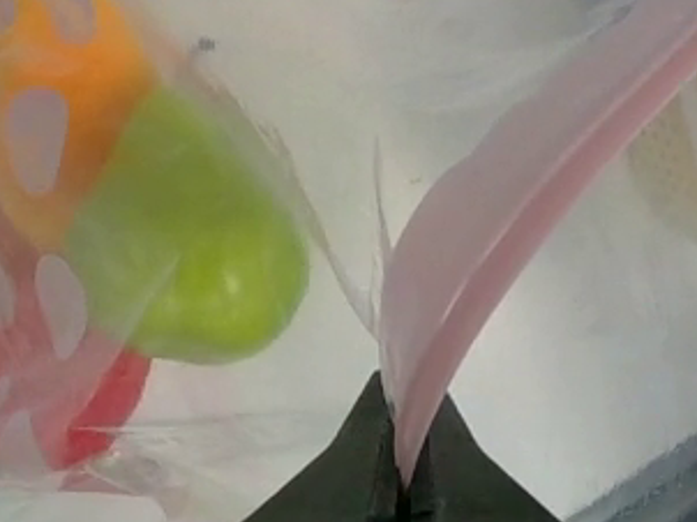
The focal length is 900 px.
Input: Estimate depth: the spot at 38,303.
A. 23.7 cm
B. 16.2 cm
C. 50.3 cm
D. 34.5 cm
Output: D
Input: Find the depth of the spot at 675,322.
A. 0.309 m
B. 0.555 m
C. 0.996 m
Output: B
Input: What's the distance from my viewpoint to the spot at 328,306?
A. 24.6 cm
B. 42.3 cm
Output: B
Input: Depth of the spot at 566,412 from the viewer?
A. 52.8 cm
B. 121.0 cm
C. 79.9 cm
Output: A
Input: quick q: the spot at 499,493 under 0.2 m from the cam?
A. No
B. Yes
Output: B
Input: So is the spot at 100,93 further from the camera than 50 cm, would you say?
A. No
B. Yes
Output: A
